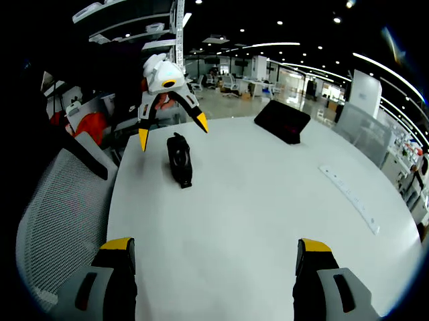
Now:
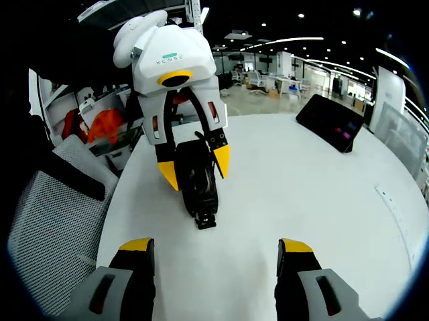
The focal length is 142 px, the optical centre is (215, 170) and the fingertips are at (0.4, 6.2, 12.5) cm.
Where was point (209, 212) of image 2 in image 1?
[188, 177]
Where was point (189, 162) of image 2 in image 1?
[175, 145]
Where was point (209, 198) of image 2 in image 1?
[187, 167]
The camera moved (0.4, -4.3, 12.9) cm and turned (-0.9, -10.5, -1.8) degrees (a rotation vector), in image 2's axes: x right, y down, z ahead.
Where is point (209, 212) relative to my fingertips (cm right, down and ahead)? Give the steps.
In image 1: (188, 177)
Lens distortion: small
Corrected for the turn = (188, 177) rotated by (0.9, 10.5, 1.8) degrees = (214, 174)
Parallax in y = 174 - 212 = -38 px
Pixels from centre = 174 - 170 = 4 px
Depth = (focal length · move down - pixels from centre · move ahead) / parallax = (142 · (-4.3) - 4 · 12.9) / (-38) = (-610.6 - 51.6) / (-38) = -662.2 / (-38) = 17.4 cm
Right of the camera ≈ -0.9 cm
Down from the camera ≈ 5.3 cm
From the fingertips = (right, down, depth) - fingertips = (-0.9, 5.3, 17.4) - (0.4, 6.2, 12.5) = (-1.3, -0.9, 4.9) cm
Between the fingers? no
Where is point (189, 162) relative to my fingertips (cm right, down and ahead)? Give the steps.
In image 1: (175, 145)
Lens distortion: too large to triangulate
Depth ≈ 15.9 cm
Right of the camera = (x - centre x) · depth / focal length = (189 - 215) · 15.9 / 142 = -2.9 cm
Down from the camera = (y - centre y) · depth / focal length = (162 - 170) · 15.9 / 142 = -0.9 cm
From the fingertips = (right, down, depth) - fingertips = (-2.9, -0.9, 15.9) - (0.4, 6.2, 12.5) = (-3.3, -7.1, 3.4) cm
Between the fingers? no
